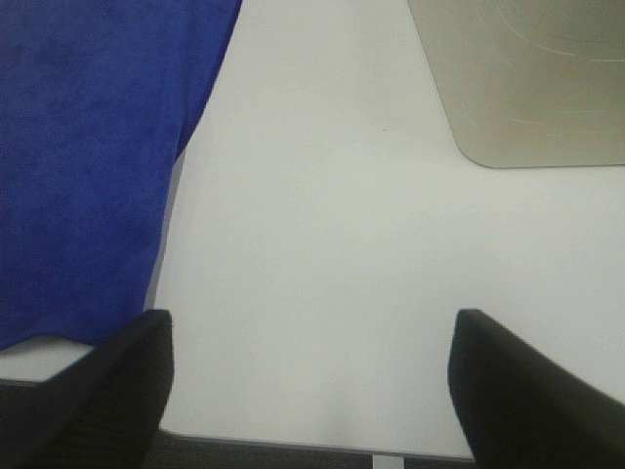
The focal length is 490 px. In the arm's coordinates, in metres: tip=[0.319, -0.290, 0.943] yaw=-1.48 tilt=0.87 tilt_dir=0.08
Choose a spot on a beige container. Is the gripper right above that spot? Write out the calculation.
Beige container: at (527, 79)
Where the gripper would land: (298, 431)
Error right in the picture ≈ 0.162 m
Error up in the picture ≈ 0.225 m
Picture right, in the arm's axes = (cos(yaw), sin(yaw)) = (cos(-1.48), sin(-1.48)) = (0.091, -0.996)
Picture up, in the arm's axes = (-sin(yaw), cos(yaw)) = (0.996, 0.091)
Move = error right · picture right + error up · picture up = 0.162 · (0.091, -0.996) + 0.225 · (0.996, 0.091) = (0.239, -0.141) m
New position = tip + move = (0.319, -0.290) + (0.239, -0.141) = (0.558, -0.431) m
Length of the move = √(0.239² + (-0.141)²) = 0.277 m
Lined up (within 0.02 m)? 0.277 ≥ 0.02, so no
